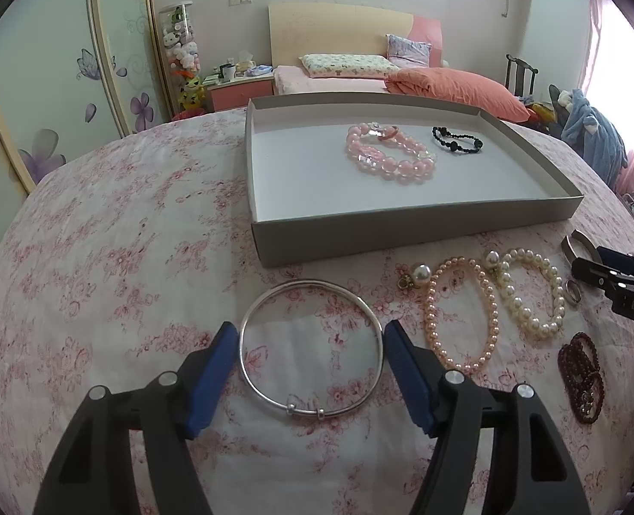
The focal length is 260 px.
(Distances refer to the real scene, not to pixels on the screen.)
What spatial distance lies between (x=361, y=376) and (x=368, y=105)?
28.9cm

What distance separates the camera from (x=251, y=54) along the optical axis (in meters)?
1.552

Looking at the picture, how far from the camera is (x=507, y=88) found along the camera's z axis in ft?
5.273

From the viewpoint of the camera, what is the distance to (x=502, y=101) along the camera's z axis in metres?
0.921

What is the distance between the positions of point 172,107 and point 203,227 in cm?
223.8

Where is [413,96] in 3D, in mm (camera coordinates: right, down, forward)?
(123, -205, 275)

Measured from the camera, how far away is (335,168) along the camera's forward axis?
209 mm

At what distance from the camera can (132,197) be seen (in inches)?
7.69

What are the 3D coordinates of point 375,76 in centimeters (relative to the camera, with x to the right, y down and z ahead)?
(40.0, -122.3, 144.8)

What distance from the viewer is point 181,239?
0.161 meters

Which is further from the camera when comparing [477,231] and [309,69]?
[309,69]

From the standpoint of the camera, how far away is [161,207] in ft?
0.600

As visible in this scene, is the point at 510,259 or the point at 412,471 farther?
the point at 510,259

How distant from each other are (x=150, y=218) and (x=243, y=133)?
144mm

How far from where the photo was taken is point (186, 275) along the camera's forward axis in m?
0.143

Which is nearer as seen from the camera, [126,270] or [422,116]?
[126,270]

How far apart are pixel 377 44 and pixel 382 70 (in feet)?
1.591

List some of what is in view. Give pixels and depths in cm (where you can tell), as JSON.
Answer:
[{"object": "dark red bead bracelet", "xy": [581, 380]}, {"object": "black bead bracelet", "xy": [456, 140]}, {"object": "pink bead bracelet", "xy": [392, 159]}, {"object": "pearl earring", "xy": [420, 275], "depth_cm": 13.6}, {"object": "grey tray", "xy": [398, 232], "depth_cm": 14.3}, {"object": "thin silver bangle", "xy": [244, 349]}]
